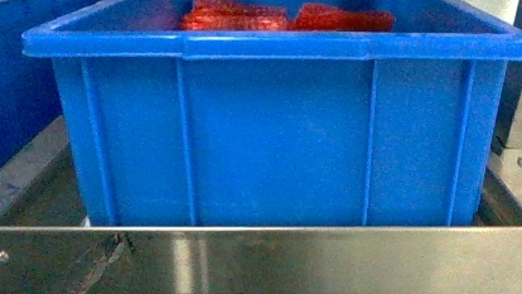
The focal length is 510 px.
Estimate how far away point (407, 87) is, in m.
0.349
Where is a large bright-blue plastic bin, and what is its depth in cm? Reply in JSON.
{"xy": [198, 128], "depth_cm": 36.2}
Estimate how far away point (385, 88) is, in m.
0.348
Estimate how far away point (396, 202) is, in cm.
39.2
